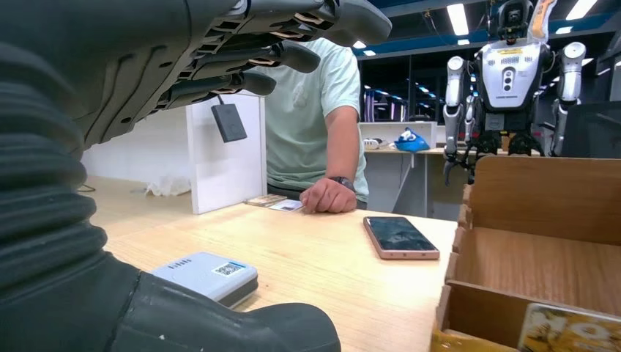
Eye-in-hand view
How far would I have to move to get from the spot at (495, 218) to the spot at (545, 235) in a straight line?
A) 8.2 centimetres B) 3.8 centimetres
B) 3.8 centimetres
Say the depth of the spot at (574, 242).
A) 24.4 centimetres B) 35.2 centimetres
A) 24.4 centimetres
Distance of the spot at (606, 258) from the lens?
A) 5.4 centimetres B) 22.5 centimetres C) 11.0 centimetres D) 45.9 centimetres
B) 22.5 centimetres
